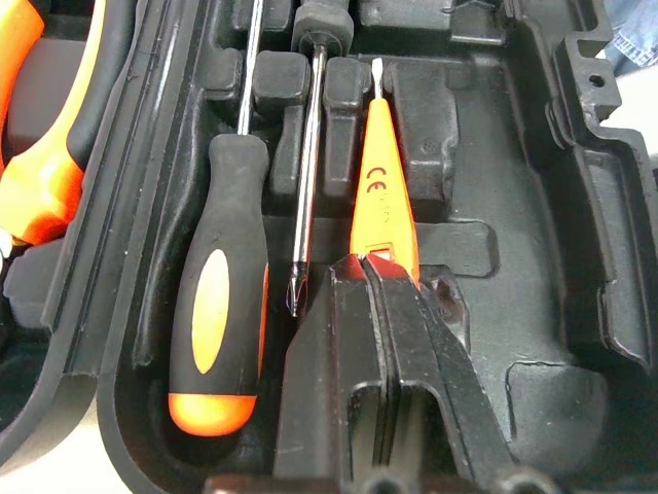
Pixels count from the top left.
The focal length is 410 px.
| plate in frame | NO |
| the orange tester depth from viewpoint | 0.112 m |
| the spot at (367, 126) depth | 0.126 m |
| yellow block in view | NO |
